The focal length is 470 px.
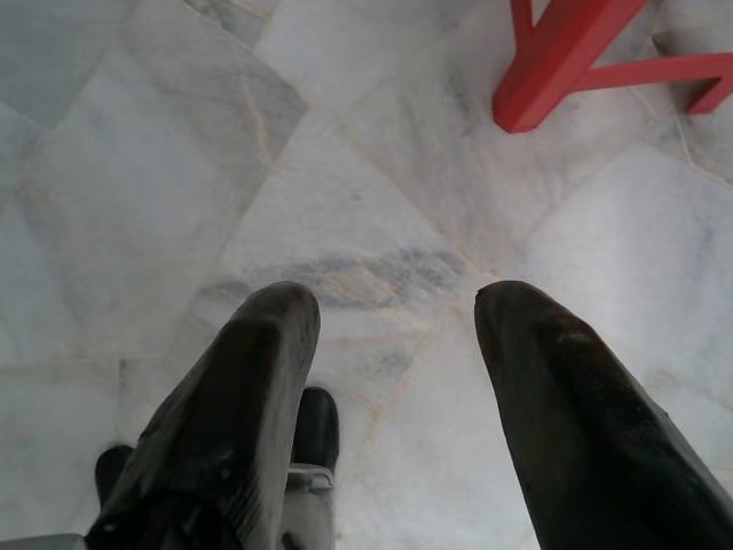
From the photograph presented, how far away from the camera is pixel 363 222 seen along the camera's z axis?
69.0 cm

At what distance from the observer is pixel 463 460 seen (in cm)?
65.8

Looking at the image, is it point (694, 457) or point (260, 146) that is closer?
point (694, 457)

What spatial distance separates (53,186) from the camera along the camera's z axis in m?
0.709

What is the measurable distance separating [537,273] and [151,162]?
0.611m

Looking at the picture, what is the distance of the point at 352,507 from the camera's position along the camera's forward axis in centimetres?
65.6

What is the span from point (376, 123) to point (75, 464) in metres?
0.674

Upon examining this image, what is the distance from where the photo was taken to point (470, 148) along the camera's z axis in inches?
27.48

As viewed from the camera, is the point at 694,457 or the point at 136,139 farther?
the point at 136,139

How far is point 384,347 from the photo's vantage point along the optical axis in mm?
673

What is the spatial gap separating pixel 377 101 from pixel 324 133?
96mm

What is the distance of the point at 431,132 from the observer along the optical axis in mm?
702

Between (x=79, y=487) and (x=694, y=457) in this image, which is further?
(x=79, y=487)

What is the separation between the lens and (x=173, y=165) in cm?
70.6

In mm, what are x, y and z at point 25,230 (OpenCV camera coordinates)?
(-517, -62, 702)

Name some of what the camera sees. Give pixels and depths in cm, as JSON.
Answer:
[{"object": "red stool leg", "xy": [560, 69], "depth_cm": 54.4}]

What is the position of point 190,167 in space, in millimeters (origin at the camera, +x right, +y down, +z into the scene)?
(-265, -159, 704)

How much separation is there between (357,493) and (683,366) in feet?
1.677
